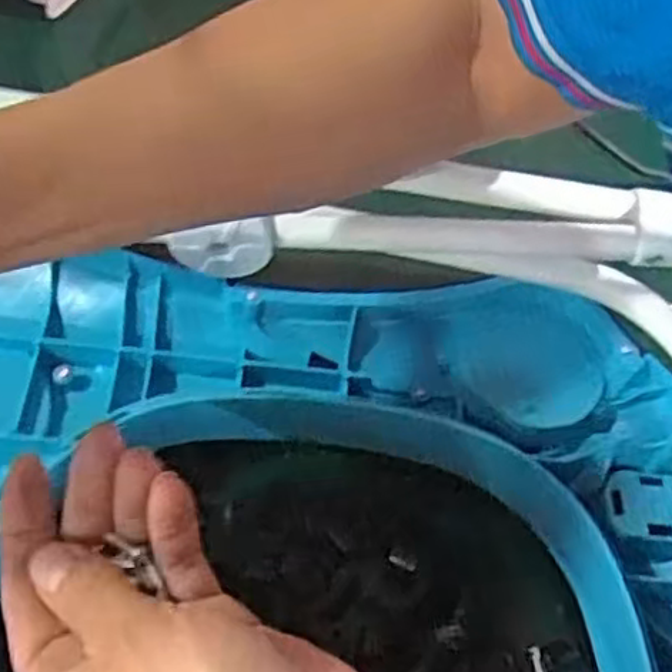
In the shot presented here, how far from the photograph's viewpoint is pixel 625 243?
0.398m

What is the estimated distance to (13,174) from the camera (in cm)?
22.9

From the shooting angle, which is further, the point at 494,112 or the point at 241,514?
the point at 241,514

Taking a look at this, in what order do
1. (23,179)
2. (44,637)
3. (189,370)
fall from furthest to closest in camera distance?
(189,370) > (44,637) > (23,179)

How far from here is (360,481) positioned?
42.7cm

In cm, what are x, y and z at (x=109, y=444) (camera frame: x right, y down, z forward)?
(-7.2, 3.4, 27.5)

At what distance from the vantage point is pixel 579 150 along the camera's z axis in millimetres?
400

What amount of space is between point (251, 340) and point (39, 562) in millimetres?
184

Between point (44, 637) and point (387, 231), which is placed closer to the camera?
point (44, 637)

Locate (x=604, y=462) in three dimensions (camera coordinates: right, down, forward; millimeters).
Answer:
(123, 58, 418)

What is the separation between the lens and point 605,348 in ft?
1.432

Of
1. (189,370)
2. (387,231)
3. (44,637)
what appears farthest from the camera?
(189,370)

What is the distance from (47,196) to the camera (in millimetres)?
238

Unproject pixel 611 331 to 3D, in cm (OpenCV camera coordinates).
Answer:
(13.4, -0.3, 43.8)

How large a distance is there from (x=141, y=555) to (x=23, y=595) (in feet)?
0.125

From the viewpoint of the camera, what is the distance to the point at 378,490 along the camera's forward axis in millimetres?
424

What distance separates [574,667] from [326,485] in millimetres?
132

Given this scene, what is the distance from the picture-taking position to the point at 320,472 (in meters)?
0.430

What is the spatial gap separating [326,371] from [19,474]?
0.587 feet

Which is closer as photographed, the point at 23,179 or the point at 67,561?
the point at 23,179

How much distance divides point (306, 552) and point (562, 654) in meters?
0.119

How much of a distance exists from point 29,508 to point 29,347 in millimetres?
160

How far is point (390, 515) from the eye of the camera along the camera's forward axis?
16.41 inches
